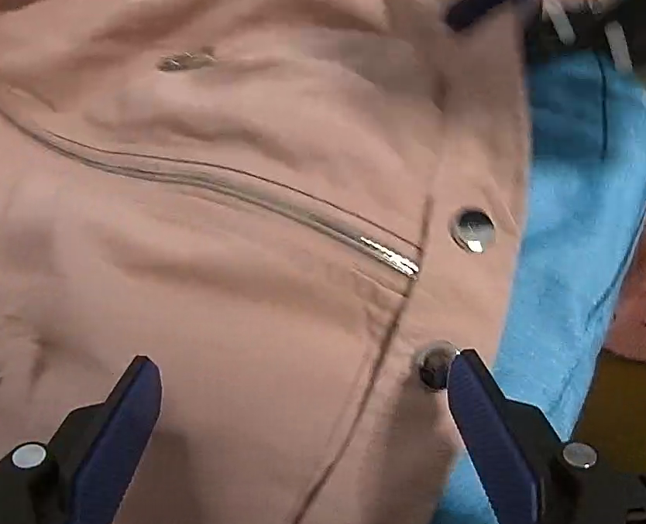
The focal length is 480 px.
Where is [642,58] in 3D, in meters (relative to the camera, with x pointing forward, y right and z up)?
(0.109, 0.097, 0.059)

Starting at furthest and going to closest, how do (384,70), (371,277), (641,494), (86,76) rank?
1. (86,76)
2. (384,70)
3. (371,277)
4. (641,494)

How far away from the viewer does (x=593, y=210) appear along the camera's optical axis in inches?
5.88

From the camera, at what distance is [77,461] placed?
0.237 feet

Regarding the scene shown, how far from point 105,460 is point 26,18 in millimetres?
298

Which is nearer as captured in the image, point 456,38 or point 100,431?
point 100,431

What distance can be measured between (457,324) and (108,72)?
9.34 inches

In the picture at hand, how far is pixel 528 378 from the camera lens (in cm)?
13.0

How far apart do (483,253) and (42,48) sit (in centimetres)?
27.8

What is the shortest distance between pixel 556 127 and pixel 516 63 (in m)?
0.03

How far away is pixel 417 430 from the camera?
5.19 inches

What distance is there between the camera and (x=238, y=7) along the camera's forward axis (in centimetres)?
22.6

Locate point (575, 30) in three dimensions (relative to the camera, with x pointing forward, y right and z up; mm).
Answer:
(124, 82, 72)

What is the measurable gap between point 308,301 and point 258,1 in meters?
0.17

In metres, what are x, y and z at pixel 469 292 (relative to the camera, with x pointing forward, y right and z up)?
(0.143, 0.046, -0.010)

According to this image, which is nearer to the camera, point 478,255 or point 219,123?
point 478,255

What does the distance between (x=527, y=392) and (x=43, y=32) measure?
0.32 m

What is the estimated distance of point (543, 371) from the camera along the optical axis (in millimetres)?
130

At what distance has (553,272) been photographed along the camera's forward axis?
0.14m

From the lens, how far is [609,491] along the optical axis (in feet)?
0.21

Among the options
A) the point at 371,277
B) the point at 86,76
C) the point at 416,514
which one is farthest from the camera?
the point at 86,76

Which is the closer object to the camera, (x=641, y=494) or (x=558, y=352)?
(x=641, y=494)

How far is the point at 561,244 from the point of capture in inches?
5.77
